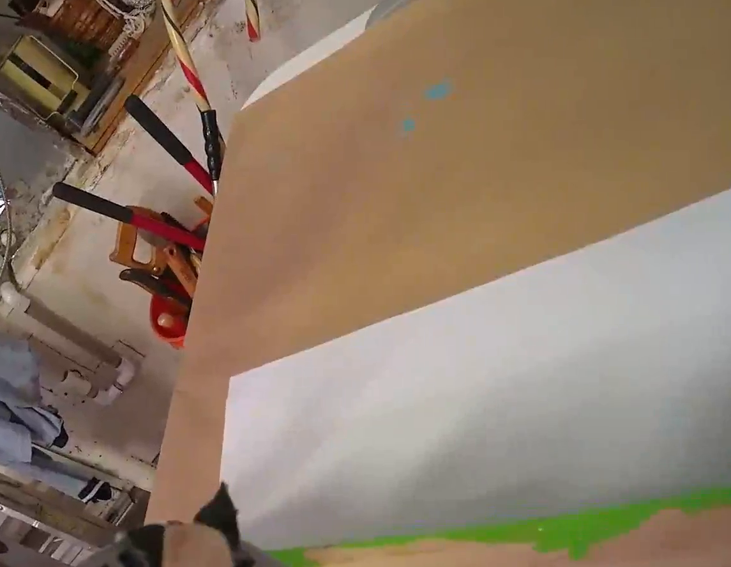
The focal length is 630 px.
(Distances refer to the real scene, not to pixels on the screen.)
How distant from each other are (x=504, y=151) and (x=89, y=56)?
5.110 feet

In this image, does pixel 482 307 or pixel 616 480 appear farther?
pixel 482 307

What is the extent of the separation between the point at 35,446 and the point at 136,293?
1.354ft

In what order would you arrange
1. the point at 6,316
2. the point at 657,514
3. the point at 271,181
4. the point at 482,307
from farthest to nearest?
the point at 6,316 → the point at 271,181 → the point at 482,307 → the point at 657,514

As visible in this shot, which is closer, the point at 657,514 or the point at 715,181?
the point at 657,514

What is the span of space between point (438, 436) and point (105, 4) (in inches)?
58.08

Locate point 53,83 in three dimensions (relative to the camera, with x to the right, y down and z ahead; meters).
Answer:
(-0.677, -0.474, 1.311)

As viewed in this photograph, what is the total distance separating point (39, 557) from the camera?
0.997m

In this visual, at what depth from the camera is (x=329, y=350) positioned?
0.920 ft

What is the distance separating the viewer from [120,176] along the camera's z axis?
4.058 feet

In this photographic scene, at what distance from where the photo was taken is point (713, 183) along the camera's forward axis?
0.733 ft

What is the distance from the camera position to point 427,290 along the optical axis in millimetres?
270

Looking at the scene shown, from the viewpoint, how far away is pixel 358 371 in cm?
26.5

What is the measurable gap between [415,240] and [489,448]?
0.105 m

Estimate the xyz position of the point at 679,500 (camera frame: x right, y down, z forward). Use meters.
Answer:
(0.072, 0.047, 0.144)

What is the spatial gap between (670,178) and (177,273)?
1.072 metres

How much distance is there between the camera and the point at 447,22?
1.168 feet

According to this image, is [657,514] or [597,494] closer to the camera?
[657,514]

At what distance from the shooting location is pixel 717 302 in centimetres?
20.2

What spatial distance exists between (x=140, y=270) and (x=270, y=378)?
38.24 inches

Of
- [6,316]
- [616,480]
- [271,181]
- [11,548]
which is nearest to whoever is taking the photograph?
[616,480]

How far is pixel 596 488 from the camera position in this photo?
0.191m

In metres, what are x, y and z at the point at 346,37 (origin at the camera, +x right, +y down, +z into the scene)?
(-0.009, -0.156, 0.411)
